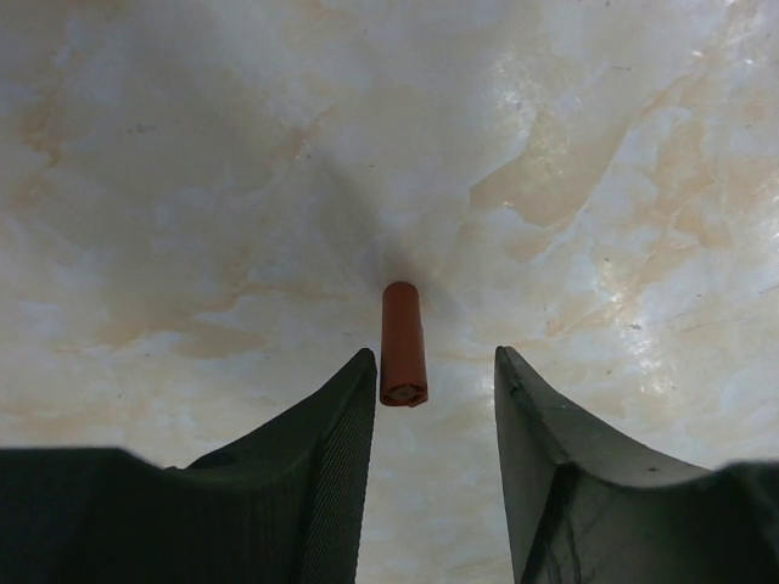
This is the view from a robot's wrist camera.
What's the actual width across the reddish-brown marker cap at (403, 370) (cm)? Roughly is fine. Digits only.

1

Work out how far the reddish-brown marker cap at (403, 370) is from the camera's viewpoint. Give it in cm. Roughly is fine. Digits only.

13

